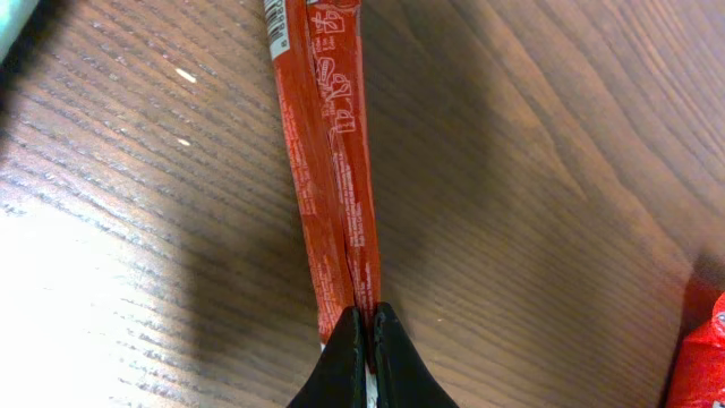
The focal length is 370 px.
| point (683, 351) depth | 20.7 cm |
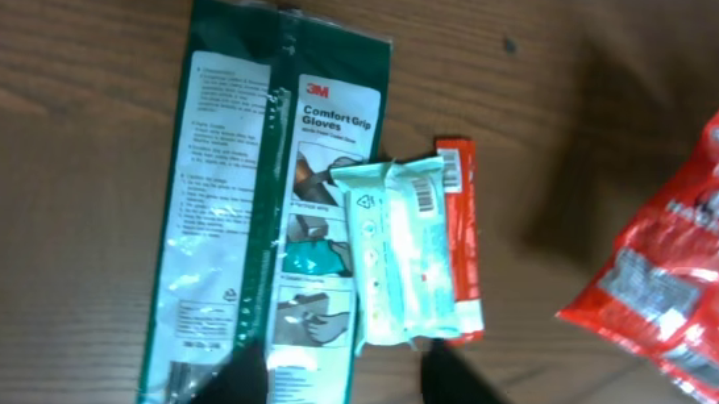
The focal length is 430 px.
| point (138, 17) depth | 26.5 cm |
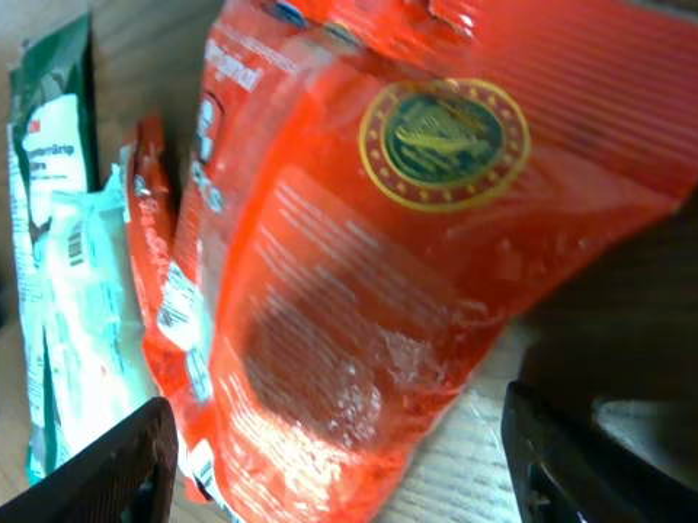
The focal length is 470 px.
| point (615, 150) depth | 7.7 cm |
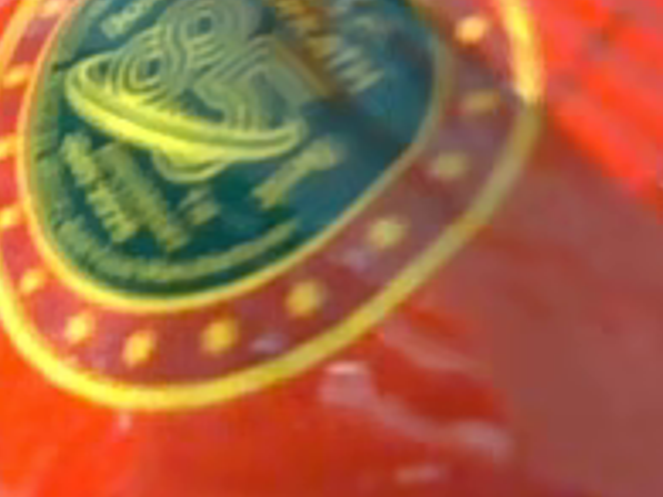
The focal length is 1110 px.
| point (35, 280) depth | 7.1 cm |
